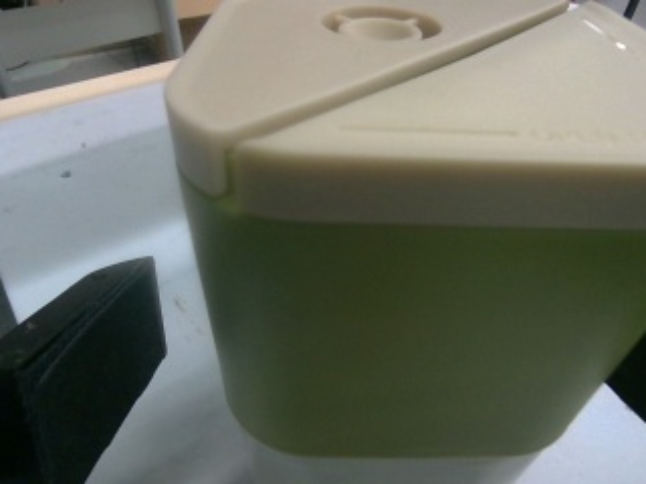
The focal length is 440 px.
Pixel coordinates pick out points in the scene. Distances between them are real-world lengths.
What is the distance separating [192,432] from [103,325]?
0.284 feet

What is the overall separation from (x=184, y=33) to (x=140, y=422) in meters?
1.807

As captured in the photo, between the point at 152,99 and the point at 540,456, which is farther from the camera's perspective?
the point at 152,99

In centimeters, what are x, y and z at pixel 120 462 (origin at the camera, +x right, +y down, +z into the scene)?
(-6.3, 6.8, 13.4)

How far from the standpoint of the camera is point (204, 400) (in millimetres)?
150

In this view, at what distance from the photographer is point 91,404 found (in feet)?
0.222

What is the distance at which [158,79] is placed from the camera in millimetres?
354

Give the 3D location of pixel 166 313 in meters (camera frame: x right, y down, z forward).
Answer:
(-0.063, 0.029, 0.177)

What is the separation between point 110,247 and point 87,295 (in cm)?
14.6

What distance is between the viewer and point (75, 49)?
4.696ft

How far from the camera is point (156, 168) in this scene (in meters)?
0.254

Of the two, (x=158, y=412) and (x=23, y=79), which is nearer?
(x=158, y=412)

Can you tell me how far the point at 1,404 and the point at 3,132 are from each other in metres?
0.296

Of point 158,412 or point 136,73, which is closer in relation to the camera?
point 158,412

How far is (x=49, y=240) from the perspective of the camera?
8.13 inches

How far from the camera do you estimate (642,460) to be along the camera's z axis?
13.9 centimetres

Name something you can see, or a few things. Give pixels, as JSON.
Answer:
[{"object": "green container", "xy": [445, 303]}]

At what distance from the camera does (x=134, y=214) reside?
0.730ft
